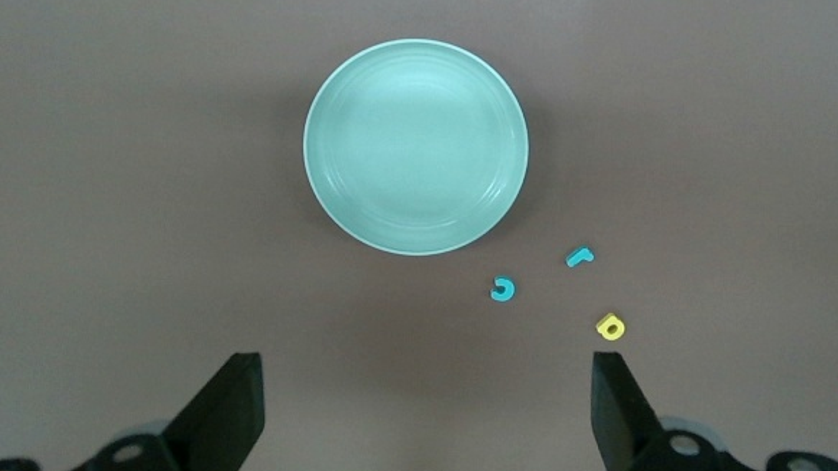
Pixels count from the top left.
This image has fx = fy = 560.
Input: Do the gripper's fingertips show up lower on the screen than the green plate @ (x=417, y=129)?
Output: Yes
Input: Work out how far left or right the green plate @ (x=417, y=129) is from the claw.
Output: 33 mm to the left
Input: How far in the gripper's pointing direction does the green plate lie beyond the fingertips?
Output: Approx. 352 mm
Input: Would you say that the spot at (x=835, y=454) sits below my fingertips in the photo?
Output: Yes
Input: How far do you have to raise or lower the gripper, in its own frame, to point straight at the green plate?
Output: 54 mm up
